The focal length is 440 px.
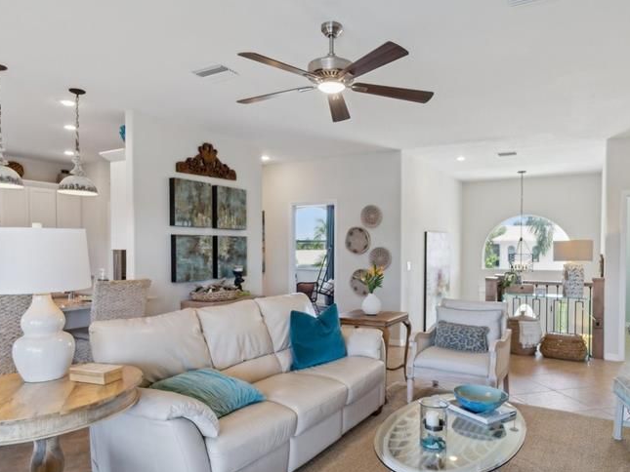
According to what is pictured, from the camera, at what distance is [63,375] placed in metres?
2.07

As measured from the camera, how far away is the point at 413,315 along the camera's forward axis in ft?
21.4

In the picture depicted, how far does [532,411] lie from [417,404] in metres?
1.53

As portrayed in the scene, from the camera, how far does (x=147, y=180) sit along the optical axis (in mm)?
4789

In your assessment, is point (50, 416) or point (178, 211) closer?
point (50, 416)

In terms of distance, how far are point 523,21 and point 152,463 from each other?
10.3 feet

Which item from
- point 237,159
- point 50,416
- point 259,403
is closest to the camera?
point 50,416

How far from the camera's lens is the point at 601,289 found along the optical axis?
204 inches

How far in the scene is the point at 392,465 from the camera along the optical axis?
1911 millimetres

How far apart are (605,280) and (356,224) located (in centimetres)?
331

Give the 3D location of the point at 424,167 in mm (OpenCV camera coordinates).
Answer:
(1775, -1082, 7136)

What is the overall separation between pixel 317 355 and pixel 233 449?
1355 millimetres

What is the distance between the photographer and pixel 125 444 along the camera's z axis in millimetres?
2150

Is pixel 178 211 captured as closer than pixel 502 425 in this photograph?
No

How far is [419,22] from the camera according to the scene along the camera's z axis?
2.74 meters

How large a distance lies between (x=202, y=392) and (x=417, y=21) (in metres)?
2.47

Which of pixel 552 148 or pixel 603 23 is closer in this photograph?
pixel 603 23

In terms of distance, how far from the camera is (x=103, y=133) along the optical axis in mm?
5677

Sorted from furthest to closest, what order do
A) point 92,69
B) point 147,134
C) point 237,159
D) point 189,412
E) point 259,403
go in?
point 237,159 → point 147,134 → point 92,69 → point 259,403 → point 189,412

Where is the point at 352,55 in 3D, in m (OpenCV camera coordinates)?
(0.27, -1.24, 3.17)

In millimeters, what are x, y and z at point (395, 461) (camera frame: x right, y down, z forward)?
(368, 1036, 1936)

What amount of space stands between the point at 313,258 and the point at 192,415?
5472 millimetres

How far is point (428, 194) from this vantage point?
24.0ft
